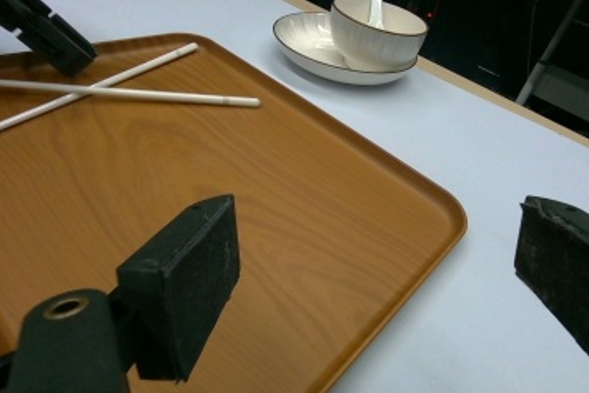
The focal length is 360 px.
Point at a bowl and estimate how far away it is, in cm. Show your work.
Location: (378, 49)
Endpoints: (331, 34), (425, 34)
Span in pixels = 425 - 331 = 94 px
True span ~ 10.2 cm
Depth = focal length * true span / span in pixels = 360 * 10.2 / 94 = 39.1 cm
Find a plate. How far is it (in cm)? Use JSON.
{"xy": [301, 29], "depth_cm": 47.3}
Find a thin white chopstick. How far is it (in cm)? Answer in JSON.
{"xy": [157, 62], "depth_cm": 35.4}
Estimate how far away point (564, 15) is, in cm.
144.6
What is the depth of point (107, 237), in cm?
20.6
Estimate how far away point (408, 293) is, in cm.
20.5
